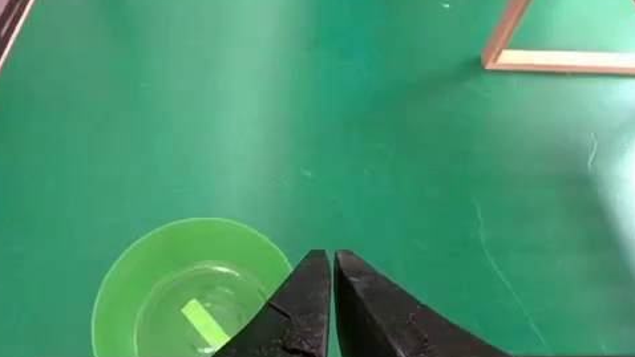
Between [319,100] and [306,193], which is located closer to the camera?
[306,193]

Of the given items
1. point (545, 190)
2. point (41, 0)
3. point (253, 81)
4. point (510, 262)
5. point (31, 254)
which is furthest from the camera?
point (41, 0)

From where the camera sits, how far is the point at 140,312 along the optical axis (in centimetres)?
27.4

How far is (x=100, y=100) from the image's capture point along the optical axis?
1.261 ft

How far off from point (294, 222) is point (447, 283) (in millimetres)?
121

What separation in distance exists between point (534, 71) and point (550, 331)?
273 mm

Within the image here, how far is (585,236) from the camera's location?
34.8 cm

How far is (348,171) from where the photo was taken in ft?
1.191

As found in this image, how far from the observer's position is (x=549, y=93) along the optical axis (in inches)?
17.36

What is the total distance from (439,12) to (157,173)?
0.358m

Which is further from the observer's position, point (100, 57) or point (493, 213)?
point (100, 57)

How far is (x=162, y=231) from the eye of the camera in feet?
0.883

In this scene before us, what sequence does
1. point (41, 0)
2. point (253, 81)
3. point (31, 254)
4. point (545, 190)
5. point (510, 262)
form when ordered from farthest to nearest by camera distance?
point (41, 0) → point (253, 81) → point (545, 190) → point (510, 262) → point (31, 254)

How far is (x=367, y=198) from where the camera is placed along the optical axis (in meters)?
0.350

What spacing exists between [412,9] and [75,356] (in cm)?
46.5

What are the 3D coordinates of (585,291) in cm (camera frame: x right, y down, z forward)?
(19.7, 8.3, 32.1)

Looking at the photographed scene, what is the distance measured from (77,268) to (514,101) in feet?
1.335

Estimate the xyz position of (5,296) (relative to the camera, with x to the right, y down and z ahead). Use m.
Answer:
(-0.211, 0.080, 0.278)

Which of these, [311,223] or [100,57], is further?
[100,57]

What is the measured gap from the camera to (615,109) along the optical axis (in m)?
0.435

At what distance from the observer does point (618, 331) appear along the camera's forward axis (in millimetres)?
306

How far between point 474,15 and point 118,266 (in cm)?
45.6

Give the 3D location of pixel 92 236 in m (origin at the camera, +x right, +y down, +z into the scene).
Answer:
(-0.165, 0.043, 0.308)
